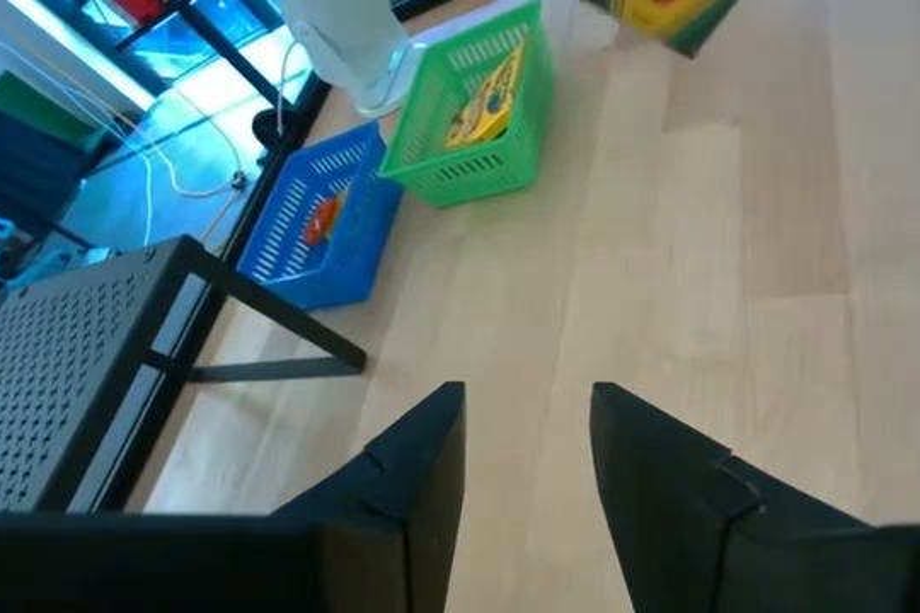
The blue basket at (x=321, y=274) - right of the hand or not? No
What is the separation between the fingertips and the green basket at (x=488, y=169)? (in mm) ~303 millimeters
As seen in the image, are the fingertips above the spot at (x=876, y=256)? No
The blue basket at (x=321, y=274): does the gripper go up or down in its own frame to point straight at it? Down
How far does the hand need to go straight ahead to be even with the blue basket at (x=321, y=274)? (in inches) ~11.1 inches
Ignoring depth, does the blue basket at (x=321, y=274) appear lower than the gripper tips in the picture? No
